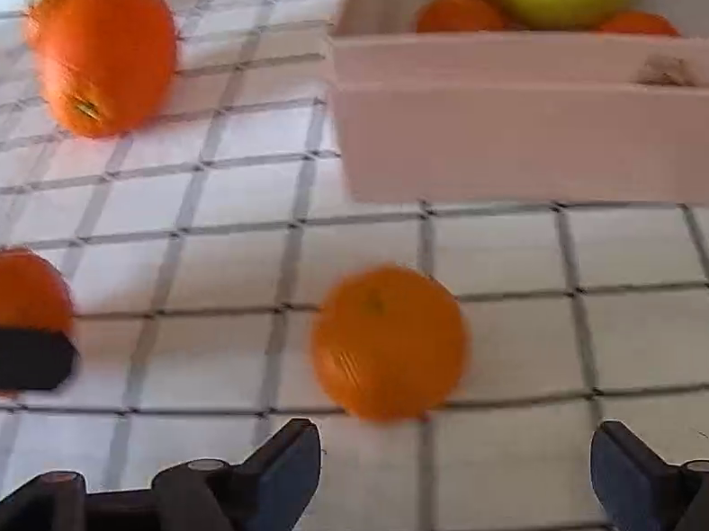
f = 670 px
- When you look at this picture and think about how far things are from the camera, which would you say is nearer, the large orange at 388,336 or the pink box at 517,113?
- The large orange
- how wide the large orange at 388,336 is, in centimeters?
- 4 cm
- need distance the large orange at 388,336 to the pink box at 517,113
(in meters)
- 0.09 m
